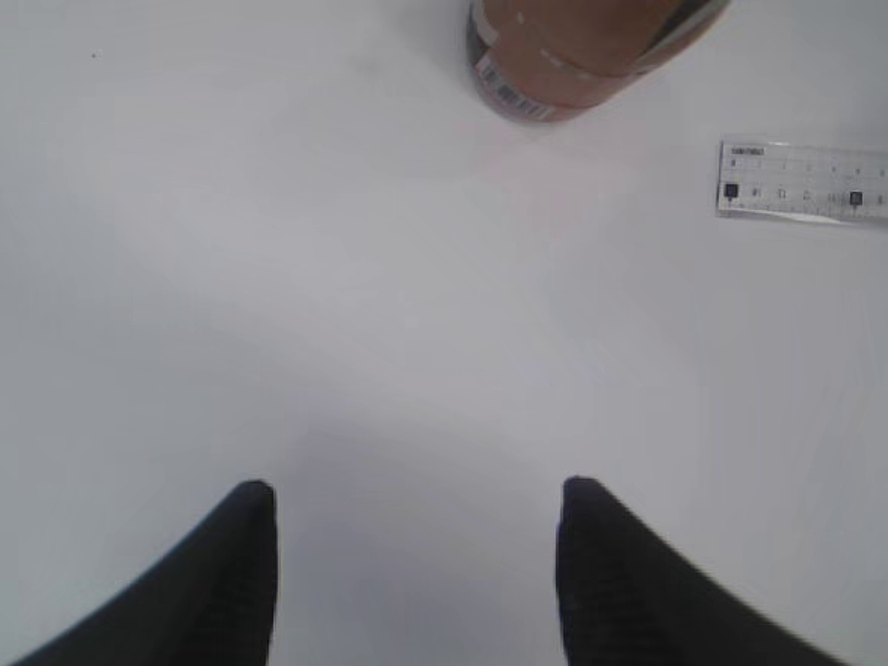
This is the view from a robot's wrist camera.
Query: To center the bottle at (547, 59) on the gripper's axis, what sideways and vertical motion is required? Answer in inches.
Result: 1.4 to the right / 2.8 up
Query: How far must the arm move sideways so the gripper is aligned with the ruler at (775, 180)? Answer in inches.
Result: 5.3 to the right
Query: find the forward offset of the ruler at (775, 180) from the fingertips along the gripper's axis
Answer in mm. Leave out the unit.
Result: 183
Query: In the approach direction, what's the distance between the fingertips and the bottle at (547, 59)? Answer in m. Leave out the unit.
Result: 0.120
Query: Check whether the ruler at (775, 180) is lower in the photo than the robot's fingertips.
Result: no
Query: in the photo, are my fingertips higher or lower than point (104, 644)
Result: higher
